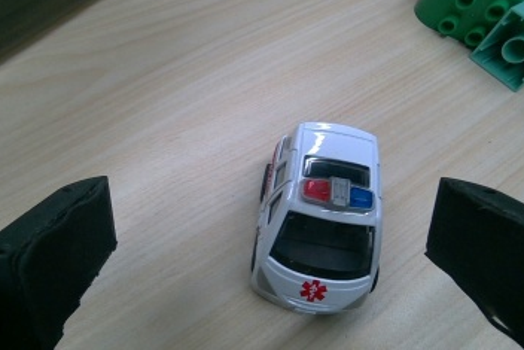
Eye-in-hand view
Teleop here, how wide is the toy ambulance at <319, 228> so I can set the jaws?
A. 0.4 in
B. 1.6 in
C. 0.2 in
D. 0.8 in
B
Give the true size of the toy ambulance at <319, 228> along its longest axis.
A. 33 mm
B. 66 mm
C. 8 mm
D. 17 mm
B
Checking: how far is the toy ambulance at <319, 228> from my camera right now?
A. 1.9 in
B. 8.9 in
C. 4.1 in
C
